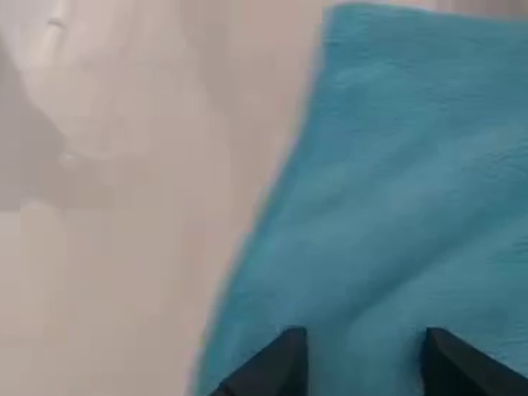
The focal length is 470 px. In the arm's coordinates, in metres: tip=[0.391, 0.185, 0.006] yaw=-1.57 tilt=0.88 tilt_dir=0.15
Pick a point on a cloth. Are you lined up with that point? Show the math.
Cloth: at (364, 364)
Where the gripper would land, going straight down: (373, 354)
Gap right in the picture ≈ -0.002 m
Gap up in the picture ≈ -0.003 m
Picture right, in the arm's axes = (cos(yaw), sin(yaw)) = (cos(-1.57), sin(-1.57)) = (0.001, -1.000)
Picture up, in the arm's axes = (-sin(yaw), cos(yaw)) = (1.000, 0.001)
Move = gap right * picture right + gap up * picture up = -0.002 * (0.001, -1.000) + (-0.003) * (1.000, 0.001) = (-0.003, 0.002) m
New position = tip + move = (0.391, 0.185) + (-0.003, 0.002) = (0.388, 0.187) m
Length of the move = sqrt((-0.003)^2 + 0.002^2) = 0.004 m
Lined up (within 0.02 m)? 0.004 < 0.02, so yes
